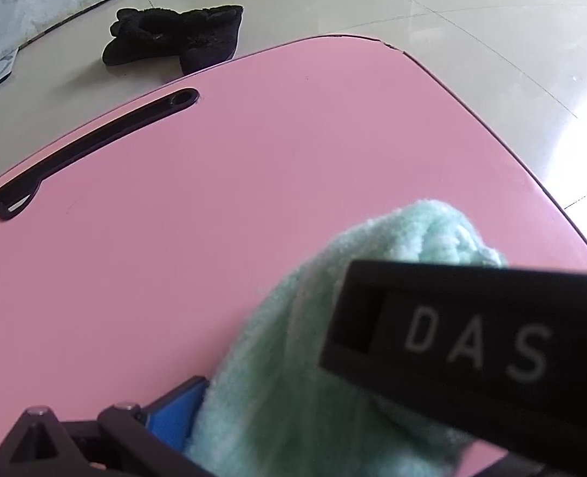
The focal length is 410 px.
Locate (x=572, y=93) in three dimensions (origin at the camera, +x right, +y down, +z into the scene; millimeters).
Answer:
(563, -326, 658)

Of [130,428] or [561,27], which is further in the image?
[561,27]

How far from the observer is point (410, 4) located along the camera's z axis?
2.897ft

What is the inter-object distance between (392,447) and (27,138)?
95.4 cm

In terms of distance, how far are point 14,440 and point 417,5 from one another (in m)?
1.103

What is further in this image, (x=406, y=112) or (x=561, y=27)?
(x=561, y=27)

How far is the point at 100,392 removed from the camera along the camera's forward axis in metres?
0.157

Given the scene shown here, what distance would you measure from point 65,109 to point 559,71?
1.094 m

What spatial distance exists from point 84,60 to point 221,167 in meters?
0.974

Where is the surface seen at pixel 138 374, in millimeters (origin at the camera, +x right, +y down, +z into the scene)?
(-69, 57, 160)

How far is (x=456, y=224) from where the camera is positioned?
103 mm

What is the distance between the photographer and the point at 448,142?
21.3 cm

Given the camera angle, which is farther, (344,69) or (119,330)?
(344,69)

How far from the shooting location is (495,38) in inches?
30.66

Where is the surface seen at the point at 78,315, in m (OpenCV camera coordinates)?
(-0.109, 0.035, 0.180)

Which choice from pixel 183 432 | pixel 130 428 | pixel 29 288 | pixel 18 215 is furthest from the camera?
pixel 18 215

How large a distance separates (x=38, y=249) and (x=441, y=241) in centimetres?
22.0

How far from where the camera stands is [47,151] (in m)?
0.257

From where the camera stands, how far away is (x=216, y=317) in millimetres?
170

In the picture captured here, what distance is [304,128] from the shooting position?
0.229 meters

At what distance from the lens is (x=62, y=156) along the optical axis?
25.0 cm

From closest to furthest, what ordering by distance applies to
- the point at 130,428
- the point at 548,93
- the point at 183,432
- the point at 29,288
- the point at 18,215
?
the point at 130,428, the point at 183,432, the point at 29,288, the point at 18,215, the point at 548,93

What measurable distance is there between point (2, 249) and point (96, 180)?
0.080m
